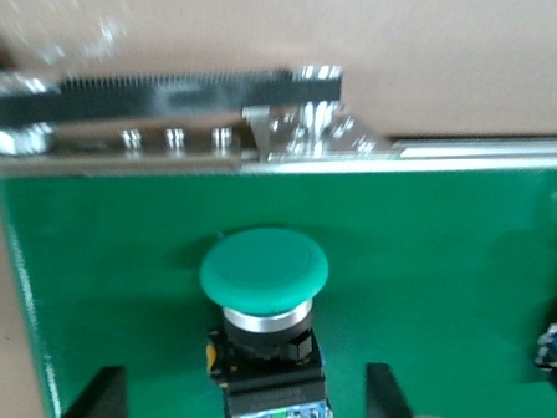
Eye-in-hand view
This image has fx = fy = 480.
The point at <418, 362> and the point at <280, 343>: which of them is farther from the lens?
The point at <418, 362>.

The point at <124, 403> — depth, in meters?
~0.154 meters.

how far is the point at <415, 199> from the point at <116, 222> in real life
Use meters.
~0.101 meters.

